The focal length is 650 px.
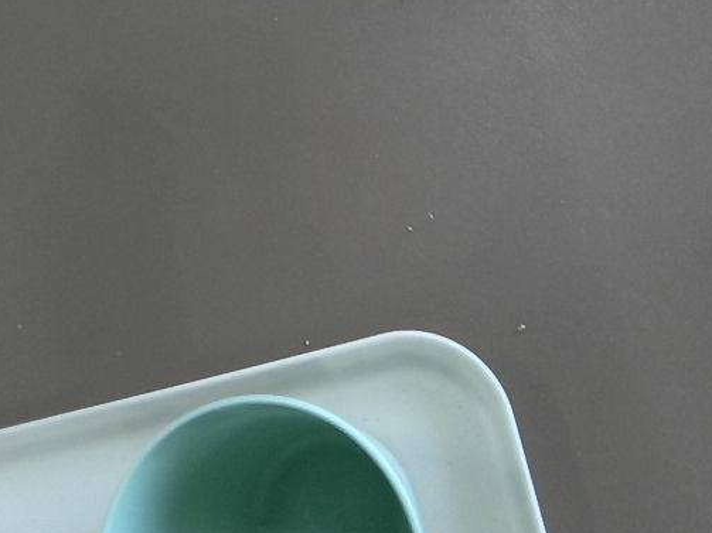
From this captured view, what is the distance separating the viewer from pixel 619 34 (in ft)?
0.795

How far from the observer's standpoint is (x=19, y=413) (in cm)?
25.3

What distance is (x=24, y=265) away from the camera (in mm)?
266

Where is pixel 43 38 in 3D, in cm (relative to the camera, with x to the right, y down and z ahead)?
(-13.8, -10.0, 28.6)

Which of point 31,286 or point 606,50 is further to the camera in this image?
point 31,286

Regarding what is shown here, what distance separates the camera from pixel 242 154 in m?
0.259

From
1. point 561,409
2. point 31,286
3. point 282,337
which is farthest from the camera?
point 31,286

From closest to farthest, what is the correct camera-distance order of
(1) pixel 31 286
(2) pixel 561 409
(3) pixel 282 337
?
(2) pixel 561 409
(3) pixel 282 337
(1) pixel 31 286

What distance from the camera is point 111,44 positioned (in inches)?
11.00

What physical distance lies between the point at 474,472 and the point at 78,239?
0.579ft

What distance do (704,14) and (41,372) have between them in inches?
11.19

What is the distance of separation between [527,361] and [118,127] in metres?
0.187

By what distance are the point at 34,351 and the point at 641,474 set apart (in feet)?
0.739

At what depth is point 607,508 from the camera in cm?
21.2

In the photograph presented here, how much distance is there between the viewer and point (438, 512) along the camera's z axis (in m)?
0.220

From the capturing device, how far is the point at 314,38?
10.36 inches

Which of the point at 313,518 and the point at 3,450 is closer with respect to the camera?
the point at 313,518

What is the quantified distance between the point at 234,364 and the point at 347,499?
6.3cm

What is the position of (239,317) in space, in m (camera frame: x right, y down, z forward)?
(-0.043, 0.019, 0.246)

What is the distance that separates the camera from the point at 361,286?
0.240 metres

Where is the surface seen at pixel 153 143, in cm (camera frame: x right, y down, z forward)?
(-8.3, -5.0, 26.6)

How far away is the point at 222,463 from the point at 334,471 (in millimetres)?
47

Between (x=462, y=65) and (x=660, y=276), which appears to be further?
(x=462, y=65)
